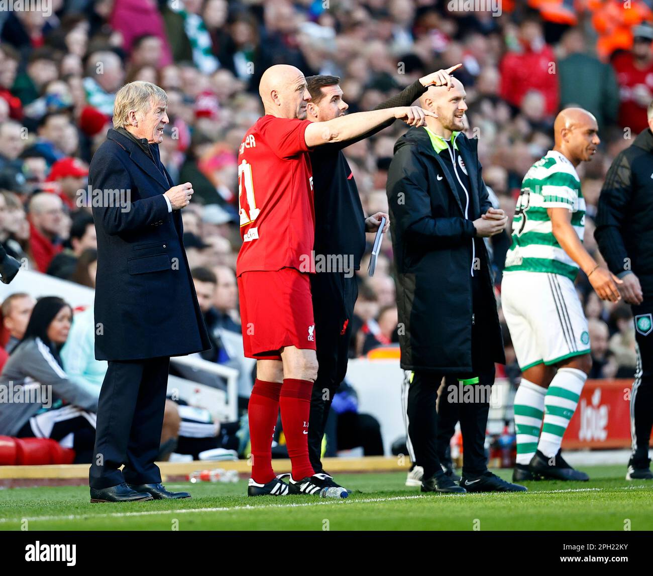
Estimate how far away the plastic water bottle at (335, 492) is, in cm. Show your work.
Edges: (319, 493), (348, 493)
Physical size ≈ 15.2 cm
Size in the image = 348 - 319 = 29 px
Focal length ≈ 1160 px
Distance from the camera = focal length · physical size / size in the image = 1160 · 15.2 / 29 = 608.0 cm
